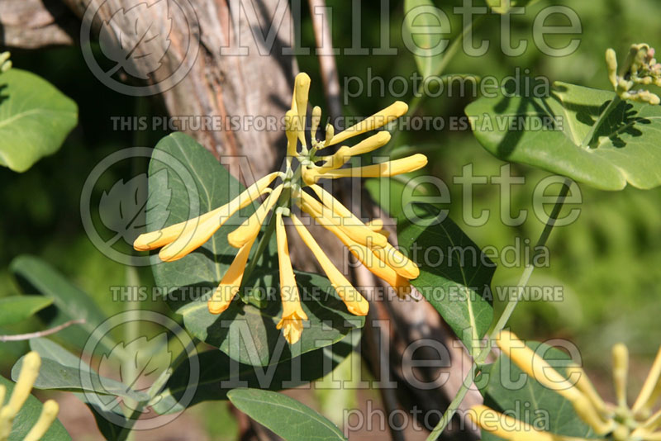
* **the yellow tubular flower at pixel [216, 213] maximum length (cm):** 4.4
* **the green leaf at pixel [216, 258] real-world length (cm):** 7.4
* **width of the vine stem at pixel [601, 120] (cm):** 0.2
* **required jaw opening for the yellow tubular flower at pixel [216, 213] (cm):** 0.5
